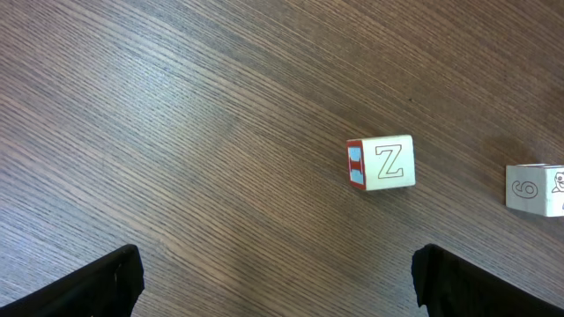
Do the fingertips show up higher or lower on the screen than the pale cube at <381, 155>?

lower

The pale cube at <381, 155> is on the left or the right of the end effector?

right

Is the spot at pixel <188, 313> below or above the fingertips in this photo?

below

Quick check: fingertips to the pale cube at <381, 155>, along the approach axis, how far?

about 0.077 m

